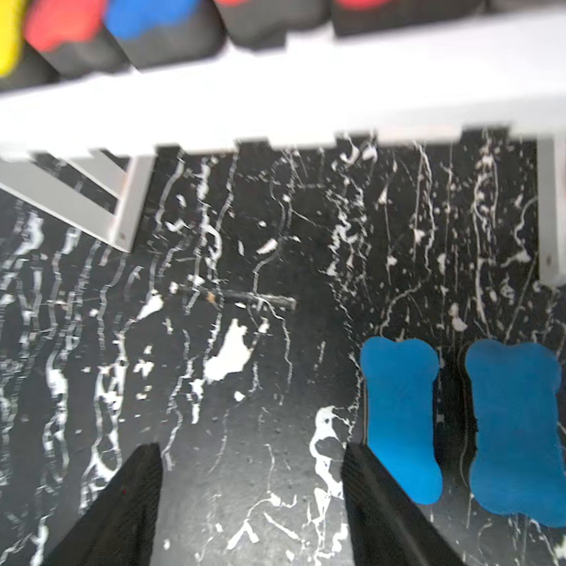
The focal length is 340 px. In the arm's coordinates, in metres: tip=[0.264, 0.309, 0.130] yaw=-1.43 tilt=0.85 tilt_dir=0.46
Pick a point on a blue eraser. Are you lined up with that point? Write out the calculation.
Blue eraser: at (399, 366)
Where the gripper would land if lowered straight down: (329, 429)
Offset right in the picture ≈ 0.041 m
Offset up in the picture ≈ 0.031 m
Picture right, in the arm's axes = (cos(yaw), sin(yaw)) = (cos(-1.43), sin(-1.43)) = (0.140, -0.990)
Picture up, in the arm's axes = (-sin(yaw), cos(yaw)) = (0.990, 0.140)
Move = offset right · picture right + offset up · picture up = 0.041 · (0.140, -0.990) + 0.031 · (0.990, 0.140) = (0.036, -0.036) m
Target = tip + move = (0.264, 0.309) + (0.036, -0.036) = (0.300, 0.273) m
Length of the move = √(0.036² + (-0.036)²) = 0.051 m
Lined up (within 0.02 m)? 0.051 ≥ 0.02, so no
